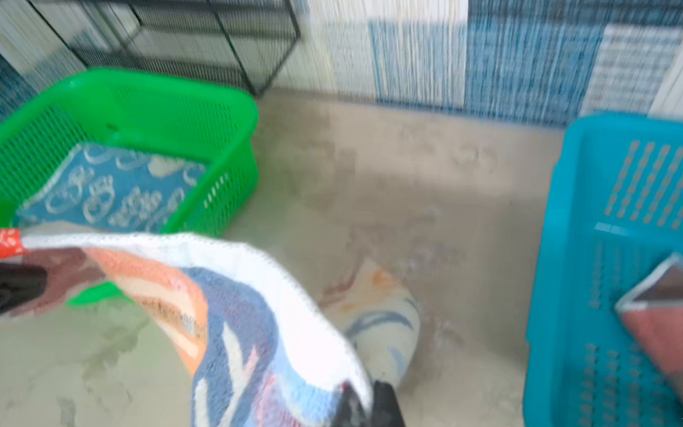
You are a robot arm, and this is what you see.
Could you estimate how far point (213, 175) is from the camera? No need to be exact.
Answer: 372 mm.
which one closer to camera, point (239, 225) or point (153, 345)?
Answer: Point (153, 345).
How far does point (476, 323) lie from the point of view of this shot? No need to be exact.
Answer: 330 mm.
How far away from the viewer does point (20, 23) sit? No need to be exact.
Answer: 597 mm.
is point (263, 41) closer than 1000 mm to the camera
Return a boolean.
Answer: True
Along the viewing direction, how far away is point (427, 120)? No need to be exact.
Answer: 489 mm.
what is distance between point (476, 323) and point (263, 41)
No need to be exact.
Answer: 466 mm.
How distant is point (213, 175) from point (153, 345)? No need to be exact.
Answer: 175 mm.
